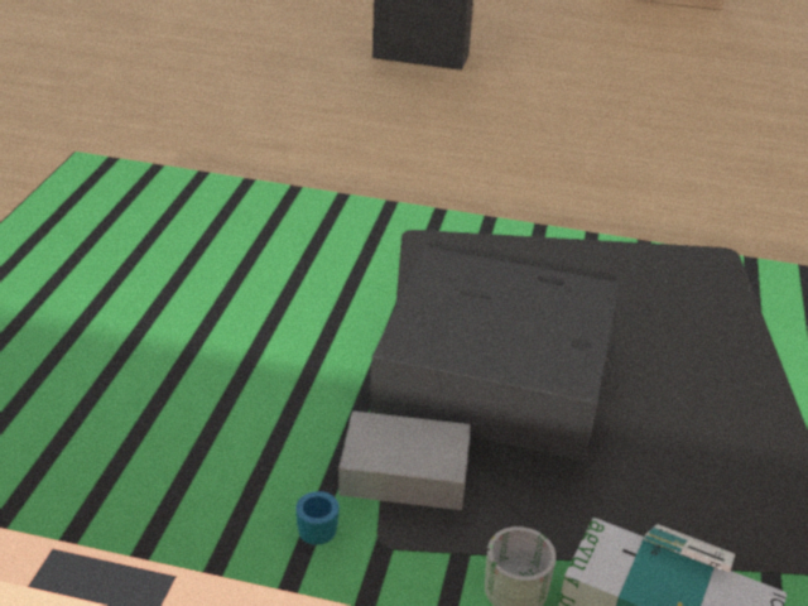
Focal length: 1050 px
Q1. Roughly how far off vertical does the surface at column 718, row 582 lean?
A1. Approximately 90°.

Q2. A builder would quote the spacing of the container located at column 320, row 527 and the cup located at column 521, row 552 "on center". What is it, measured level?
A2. Approximately 151 millimeters.

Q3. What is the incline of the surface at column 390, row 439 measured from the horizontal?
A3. Approximately 0°.

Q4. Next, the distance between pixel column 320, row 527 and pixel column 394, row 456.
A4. Approximately 83 millimeters.

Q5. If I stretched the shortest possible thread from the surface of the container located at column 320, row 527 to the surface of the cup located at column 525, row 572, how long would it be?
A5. Approximately 113 millimeters.

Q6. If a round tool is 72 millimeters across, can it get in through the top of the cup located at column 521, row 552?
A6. No.

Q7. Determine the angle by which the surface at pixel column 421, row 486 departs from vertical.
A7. Approximately 0°.

